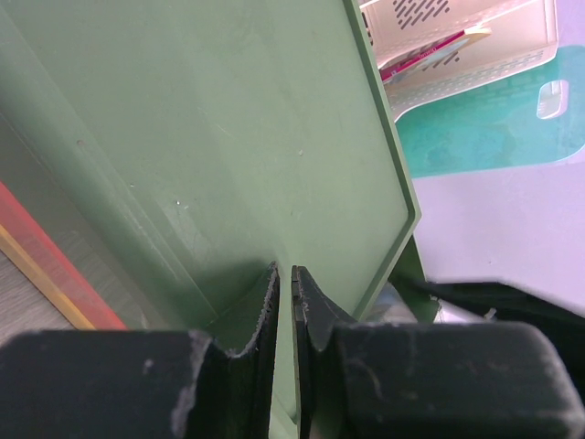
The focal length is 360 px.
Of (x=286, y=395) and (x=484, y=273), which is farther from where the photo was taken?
(x=484, y=273)

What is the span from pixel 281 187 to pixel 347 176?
0.176ft

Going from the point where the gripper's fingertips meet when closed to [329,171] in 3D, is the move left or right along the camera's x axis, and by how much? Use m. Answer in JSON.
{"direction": "right", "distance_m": 0.022}

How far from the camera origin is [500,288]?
0.754 feet

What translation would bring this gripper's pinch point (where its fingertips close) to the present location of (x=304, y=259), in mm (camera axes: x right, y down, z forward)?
(9, -1, 18)

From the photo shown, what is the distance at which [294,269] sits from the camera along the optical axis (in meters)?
0.132

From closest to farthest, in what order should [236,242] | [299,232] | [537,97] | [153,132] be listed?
[153,132], [236,242], [299,232], [537,97]

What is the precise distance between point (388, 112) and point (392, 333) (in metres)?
0.216

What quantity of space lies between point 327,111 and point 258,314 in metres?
0.131

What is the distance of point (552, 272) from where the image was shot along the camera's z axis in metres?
0.703

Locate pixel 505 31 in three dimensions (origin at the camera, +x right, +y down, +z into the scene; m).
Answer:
(0.318, -0.284, 0.531)

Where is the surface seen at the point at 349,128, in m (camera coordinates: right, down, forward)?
(0.032, -0.053, 0.203)

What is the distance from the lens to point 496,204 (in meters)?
0.697

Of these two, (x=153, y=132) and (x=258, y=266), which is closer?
(x=153, y=132)

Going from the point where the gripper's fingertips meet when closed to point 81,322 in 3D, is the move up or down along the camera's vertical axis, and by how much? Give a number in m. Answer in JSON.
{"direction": "down", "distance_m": 0.058}

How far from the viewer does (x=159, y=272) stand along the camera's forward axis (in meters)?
0.114

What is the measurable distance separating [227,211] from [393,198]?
0.136 m

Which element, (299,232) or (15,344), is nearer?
(15,344)

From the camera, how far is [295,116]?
0.169 meters

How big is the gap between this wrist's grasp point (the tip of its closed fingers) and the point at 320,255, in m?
0.032

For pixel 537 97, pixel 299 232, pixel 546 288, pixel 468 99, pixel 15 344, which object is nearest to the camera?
pixel 15 344

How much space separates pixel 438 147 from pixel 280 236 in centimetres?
50.9

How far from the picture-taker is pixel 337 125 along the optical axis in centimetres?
19.4

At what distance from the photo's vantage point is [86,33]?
0.101m

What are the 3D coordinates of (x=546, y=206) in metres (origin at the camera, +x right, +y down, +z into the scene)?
(0.462, -0.028, 0.648)

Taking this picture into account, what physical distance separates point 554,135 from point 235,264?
0.518m

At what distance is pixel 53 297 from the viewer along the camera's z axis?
266 millimetres
